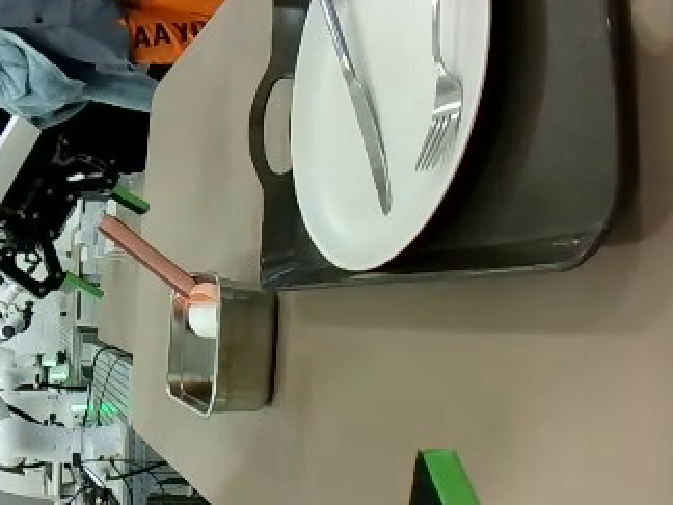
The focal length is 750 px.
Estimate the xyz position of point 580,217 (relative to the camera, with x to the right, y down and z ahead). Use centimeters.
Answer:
(10.9, -1.6, 32.7)

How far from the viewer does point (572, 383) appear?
1.072 ft

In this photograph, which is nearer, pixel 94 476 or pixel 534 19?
pixel 534 19

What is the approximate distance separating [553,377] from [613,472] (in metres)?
0.057

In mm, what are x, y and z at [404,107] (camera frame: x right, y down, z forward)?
(43, -89, 459)

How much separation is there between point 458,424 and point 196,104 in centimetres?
70.3

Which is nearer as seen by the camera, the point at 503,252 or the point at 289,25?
the point at 503,252

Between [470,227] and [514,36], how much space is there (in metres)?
0.104

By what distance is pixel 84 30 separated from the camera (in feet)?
6.309

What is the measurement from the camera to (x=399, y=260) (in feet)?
1.514

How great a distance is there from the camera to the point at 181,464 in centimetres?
89.1

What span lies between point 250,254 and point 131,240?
0.123 m

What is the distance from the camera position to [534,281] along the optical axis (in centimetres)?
35.8

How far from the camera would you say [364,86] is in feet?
1.664

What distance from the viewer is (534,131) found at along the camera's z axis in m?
0.360

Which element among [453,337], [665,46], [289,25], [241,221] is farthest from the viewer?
[241,221]

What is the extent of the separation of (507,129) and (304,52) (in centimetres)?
24.6

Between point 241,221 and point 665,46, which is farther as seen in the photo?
point 241,221

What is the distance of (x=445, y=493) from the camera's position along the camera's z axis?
0.124 m

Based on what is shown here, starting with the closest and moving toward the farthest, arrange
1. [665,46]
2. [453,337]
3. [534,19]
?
[665,46], [534,19], [453,337]

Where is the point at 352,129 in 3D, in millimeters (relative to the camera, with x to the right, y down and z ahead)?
(12, -84, 517)

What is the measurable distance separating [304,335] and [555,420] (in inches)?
11.63

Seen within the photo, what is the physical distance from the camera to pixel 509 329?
37.2 centimetres
